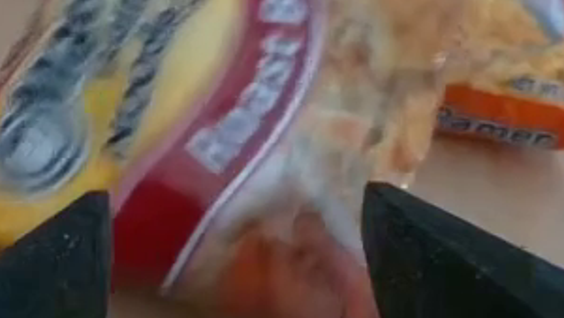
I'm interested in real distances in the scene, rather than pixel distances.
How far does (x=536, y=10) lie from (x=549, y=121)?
0.114 ft

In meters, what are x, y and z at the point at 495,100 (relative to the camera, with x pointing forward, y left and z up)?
(0.191, -0.061, 0.017)

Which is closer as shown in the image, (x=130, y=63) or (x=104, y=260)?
(x=104, y=260)

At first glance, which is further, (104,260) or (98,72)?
(98,72)

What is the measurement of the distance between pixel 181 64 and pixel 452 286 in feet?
0.25

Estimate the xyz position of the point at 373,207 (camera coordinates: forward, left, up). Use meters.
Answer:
(0.104, -0.014, -0.008)

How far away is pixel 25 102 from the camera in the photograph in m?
0.13

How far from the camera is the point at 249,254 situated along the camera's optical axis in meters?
0.13

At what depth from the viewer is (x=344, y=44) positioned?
0.461ft

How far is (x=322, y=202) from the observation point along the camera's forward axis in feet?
0.43

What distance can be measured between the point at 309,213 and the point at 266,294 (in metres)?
0.02

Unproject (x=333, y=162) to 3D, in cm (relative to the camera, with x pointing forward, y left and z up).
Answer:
(13.3, -1.0, -0.1)

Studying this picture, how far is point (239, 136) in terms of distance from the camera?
13.0 cm

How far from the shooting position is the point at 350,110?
0.14 metres

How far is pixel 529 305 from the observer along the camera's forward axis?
2.79 inches

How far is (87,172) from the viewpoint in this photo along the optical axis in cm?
12.5

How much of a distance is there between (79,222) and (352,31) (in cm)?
8.1

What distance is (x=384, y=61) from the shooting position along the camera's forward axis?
143mm

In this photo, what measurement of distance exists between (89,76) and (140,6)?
0.068ft

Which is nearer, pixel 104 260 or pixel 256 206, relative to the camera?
pixel 104 260

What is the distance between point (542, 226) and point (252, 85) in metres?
0.11
